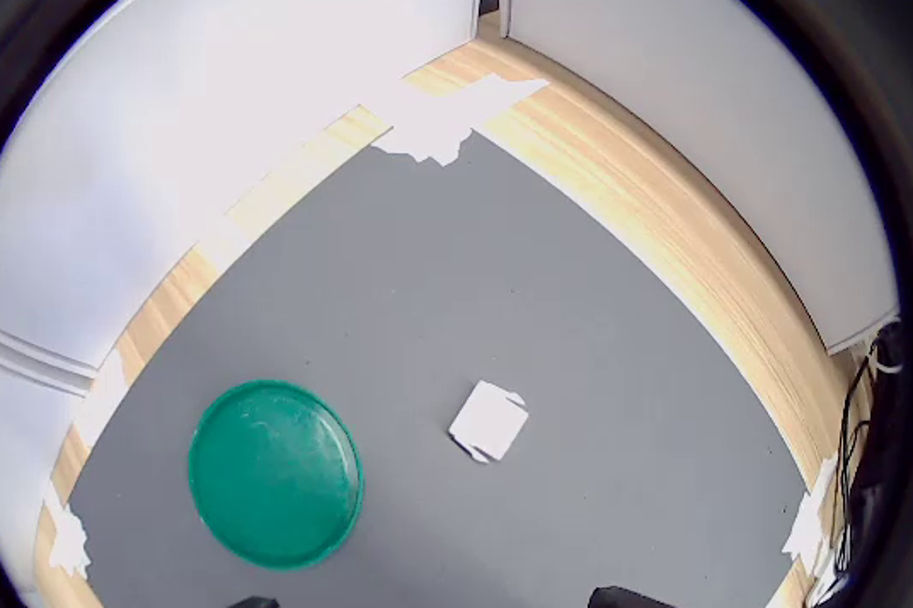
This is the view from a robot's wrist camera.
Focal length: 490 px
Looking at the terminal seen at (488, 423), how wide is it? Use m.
about 0.026 m

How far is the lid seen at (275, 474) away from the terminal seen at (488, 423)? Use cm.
about 9.5 cm

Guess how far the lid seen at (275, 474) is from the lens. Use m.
about 0.199 m

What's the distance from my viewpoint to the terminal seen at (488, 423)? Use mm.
about 197 mm

